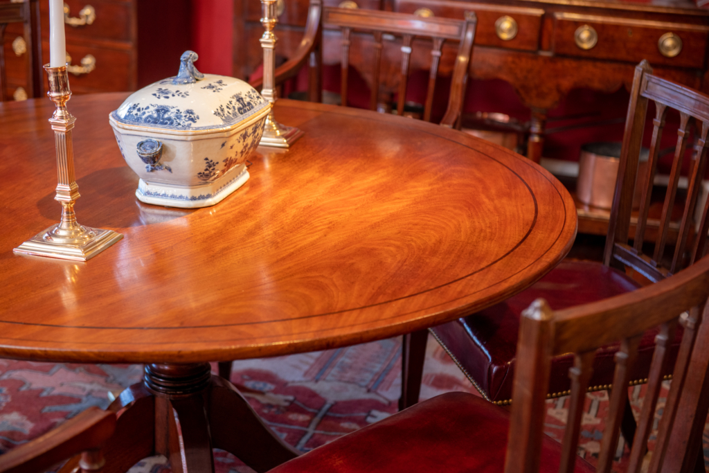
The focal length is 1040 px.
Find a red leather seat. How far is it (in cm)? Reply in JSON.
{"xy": [502, 331], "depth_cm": 178.9}
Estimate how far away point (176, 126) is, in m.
1.52
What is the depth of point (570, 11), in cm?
291.4
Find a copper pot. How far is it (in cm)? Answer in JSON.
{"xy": [604, 174], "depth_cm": 302.8}
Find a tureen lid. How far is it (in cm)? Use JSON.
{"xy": [191, 100], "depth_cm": 155.5}
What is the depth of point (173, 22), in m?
3.66
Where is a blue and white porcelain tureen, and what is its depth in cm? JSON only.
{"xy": [189, 136], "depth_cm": 152.9}
